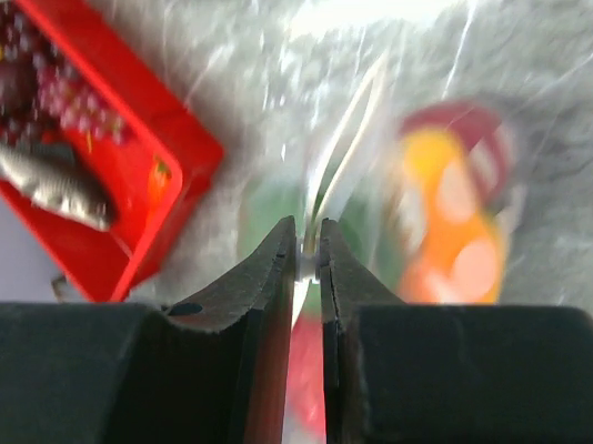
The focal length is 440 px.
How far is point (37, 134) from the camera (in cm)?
55.6
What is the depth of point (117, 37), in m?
0.47
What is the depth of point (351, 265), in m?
0.10
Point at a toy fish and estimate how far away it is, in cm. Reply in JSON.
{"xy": [42, 171], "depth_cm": 53.9}
